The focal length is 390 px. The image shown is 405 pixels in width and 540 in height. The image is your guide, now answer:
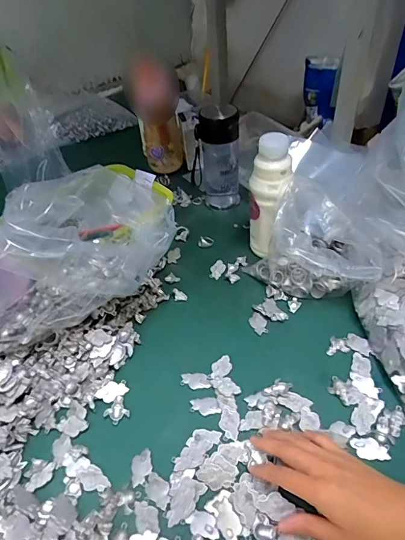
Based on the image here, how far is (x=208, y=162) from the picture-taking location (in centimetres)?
69.8

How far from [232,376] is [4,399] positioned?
26.9 cm

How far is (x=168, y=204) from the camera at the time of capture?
533 millimetres

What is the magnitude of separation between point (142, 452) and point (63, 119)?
3.070 ft

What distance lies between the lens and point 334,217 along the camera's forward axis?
56.2 centimetres

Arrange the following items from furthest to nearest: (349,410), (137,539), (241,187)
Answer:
(241,187) → (349,410) → (137,539)

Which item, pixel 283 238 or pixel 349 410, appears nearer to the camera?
pixel 349 410

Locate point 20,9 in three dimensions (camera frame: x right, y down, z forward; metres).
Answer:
(-0.813, -1.163, 1.731)

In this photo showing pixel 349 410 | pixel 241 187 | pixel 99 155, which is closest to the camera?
pixel 349 410

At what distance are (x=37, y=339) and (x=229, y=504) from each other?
0.965 ft

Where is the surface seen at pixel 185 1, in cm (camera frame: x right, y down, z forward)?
(-10.0, -156.7, 226.4)

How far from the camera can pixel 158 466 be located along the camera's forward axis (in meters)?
0.412

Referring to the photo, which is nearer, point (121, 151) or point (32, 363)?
point (32, 363)

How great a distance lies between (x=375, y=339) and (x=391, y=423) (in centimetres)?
10.3

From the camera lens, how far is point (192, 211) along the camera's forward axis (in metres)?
0.753

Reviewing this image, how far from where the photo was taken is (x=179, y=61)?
7.573 feet

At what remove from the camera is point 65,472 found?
41.5 centimetres

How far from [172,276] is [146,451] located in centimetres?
26.8

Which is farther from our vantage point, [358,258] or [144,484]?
[358,258]

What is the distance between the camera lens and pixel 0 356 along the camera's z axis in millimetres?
478

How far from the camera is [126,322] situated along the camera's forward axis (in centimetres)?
55.3

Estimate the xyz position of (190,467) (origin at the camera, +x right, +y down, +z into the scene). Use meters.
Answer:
(-0.013, 0.207, 0.408)

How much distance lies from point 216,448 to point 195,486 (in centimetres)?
4.3
